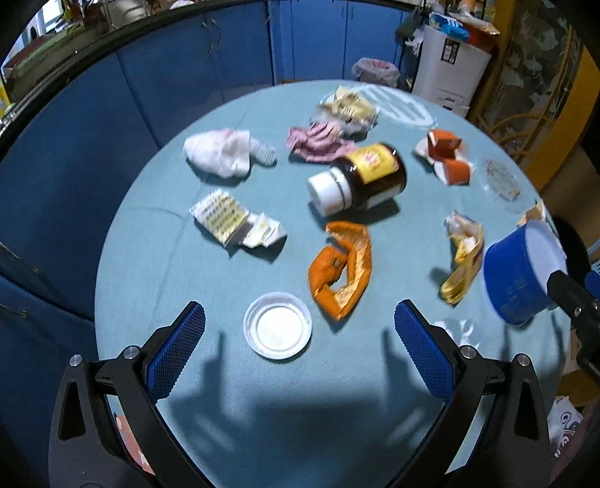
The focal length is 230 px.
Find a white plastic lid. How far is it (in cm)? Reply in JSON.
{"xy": [278, 326], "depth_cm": 13.7}
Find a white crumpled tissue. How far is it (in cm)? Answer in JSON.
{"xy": [221, 152], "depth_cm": 17.8}
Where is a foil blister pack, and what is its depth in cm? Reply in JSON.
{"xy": [225, 218], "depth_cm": 15.9}
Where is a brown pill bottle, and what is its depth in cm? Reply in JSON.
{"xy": [358, 179], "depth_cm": 14.5}
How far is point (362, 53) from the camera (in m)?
1.17
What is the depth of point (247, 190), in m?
0.19
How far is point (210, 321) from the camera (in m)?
0.14
